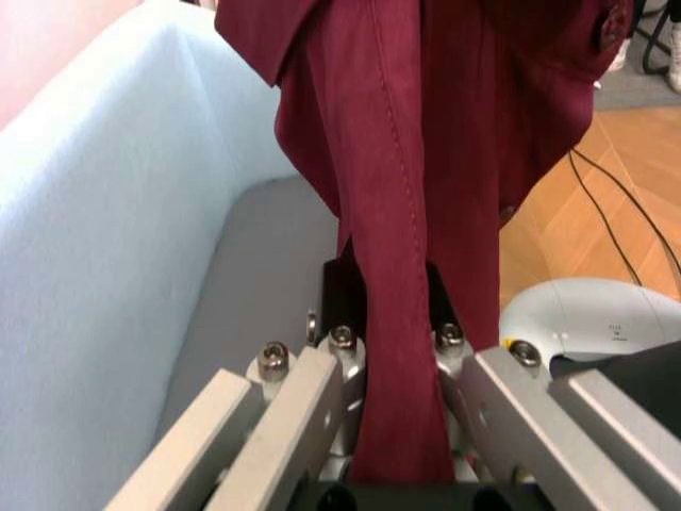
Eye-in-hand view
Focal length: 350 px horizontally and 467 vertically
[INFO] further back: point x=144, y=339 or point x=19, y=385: point x=144, y=339
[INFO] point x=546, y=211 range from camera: 1.302 meters
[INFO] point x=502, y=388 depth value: 0.074 meters
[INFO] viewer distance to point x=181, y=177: 0.753 meters
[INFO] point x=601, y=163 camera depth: 1.389 meters
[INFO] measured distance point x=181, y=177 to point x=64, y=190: 0.258 meters
